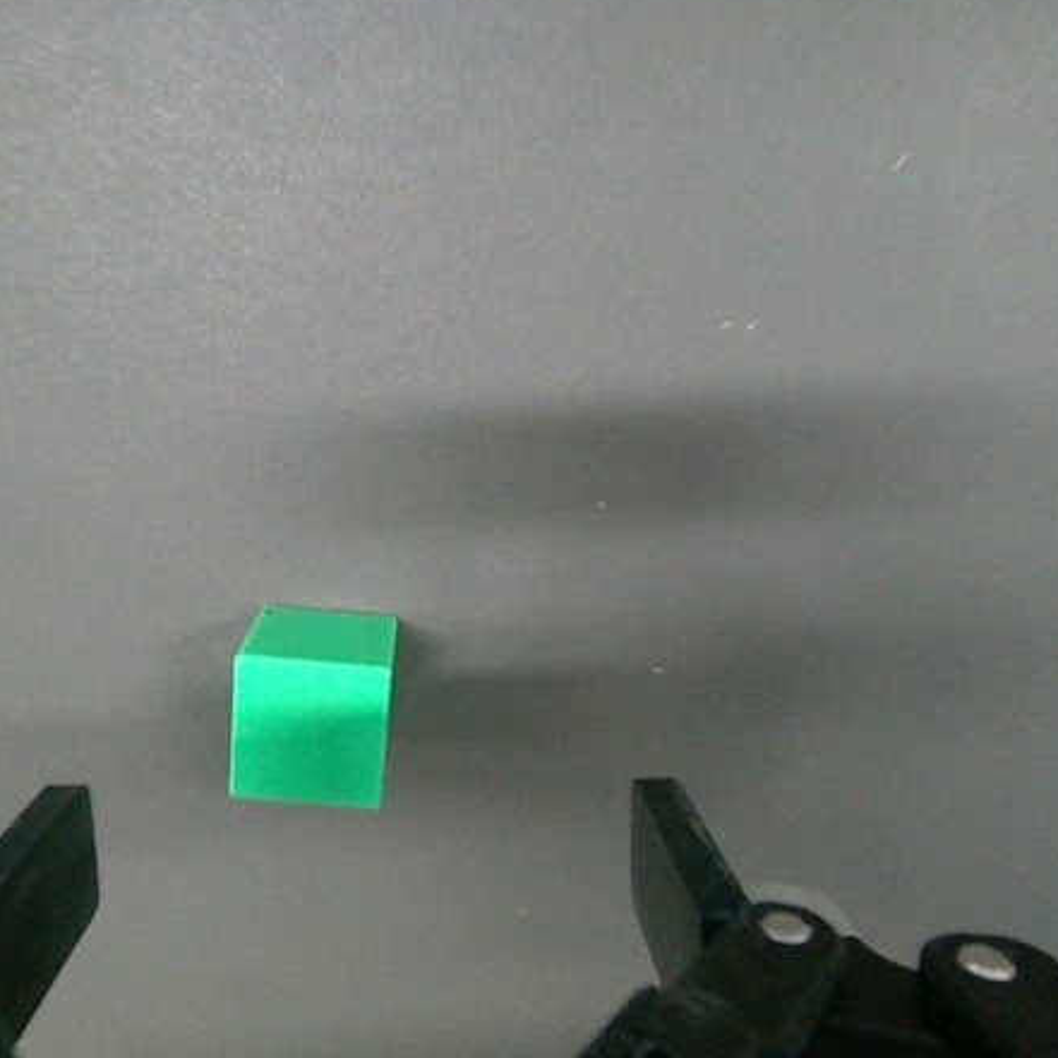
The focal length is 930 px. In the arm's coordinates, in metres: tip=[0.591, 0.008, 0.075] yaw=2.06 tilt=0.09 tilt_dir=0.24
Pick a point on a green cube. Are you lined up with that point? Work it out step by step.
Green cube: pixel (313, 668)
Where the gripper would land: (382, 737)
Gap right in the picture ≈ -0.015 m
Gap up in the picture ≈ 0.017 m
Picture right, in the arm's axes = (cos(yaw), sin(yaw)) = (cos(2.06), sin(2.06)) = (-0.470, 0.883)
Picture up, in the arm's axes = (-sin(yaw), cos(yaw)) = (-0.883, -0.470)
Move = gap right · picture right + gap up · picture up = -0.015 · (-0.470, 0.883) + 0.017 · (-0.883, -0.470) = (-0.008, -0.021) m
Target = tip + move = (0.591, 0.008) + (-0.008, -0.021) = (0.583, -0.013) m
Length of the move = √((-0.008)² + (-0.021)²) = 0.022 m
Lined up (within 0.02 m)? 0.022 ≥ 0.02, so no
